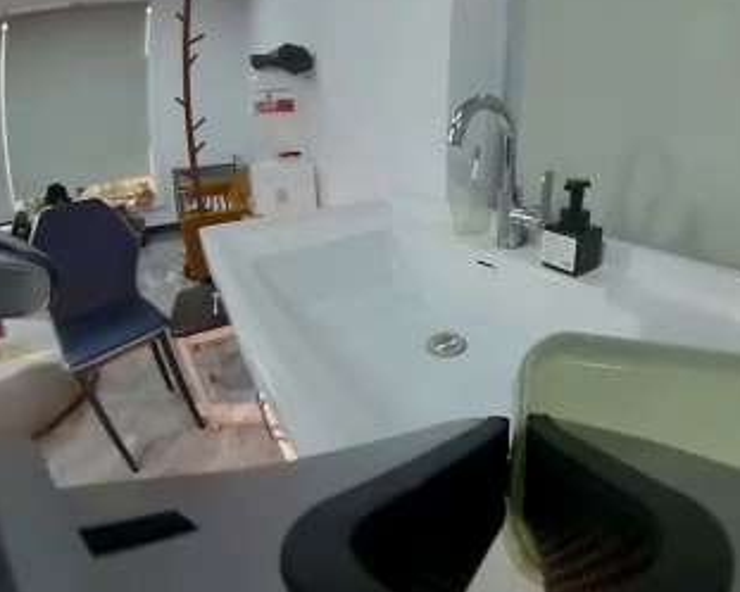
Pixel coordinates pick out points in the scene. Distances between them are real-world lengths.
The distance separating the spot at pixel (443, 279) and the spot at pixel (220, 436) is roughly 116 centimetres.
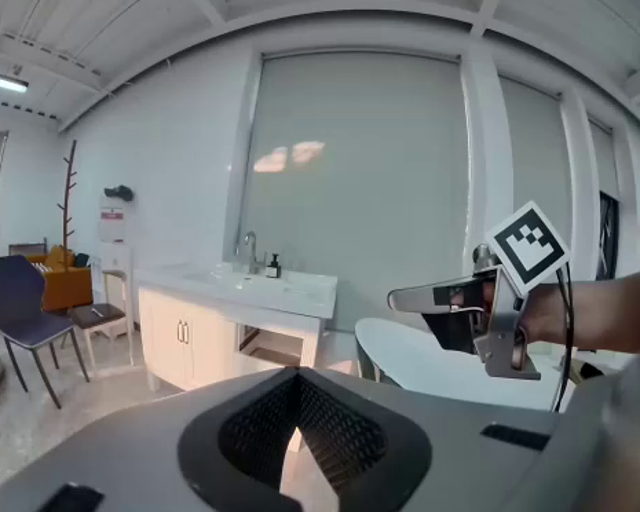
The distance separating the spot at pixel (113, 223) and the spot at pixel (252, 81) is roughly 174 centimetres.
